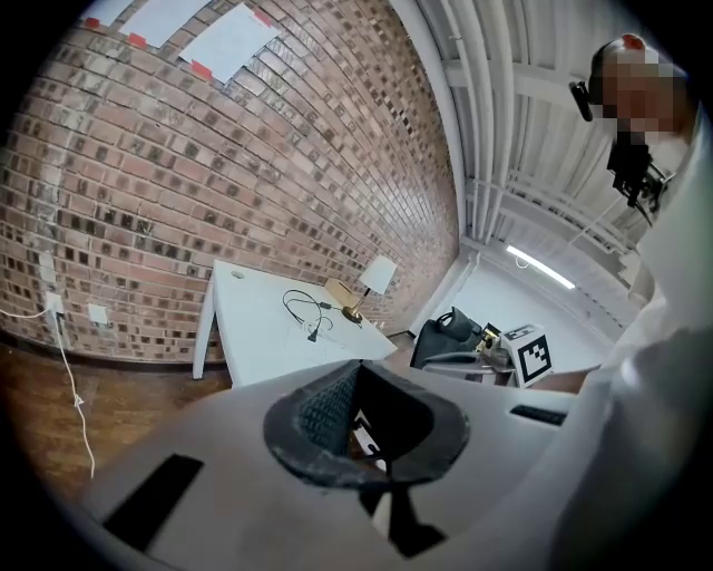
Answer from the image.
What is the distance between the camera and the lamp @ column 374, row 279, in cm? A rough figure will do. Roughly 85 cm.
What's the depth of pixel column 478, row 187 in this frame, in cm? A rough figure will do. About 165 cm.
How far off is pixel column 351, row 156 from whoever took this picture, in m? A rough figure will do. Around 0.75 m.
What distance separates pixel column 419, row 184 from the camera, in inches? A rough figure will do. It's about 49 in away.
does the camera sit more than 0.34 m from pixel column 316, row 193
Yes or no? Yes.
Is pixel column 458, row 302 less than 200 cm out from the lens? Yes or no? No.
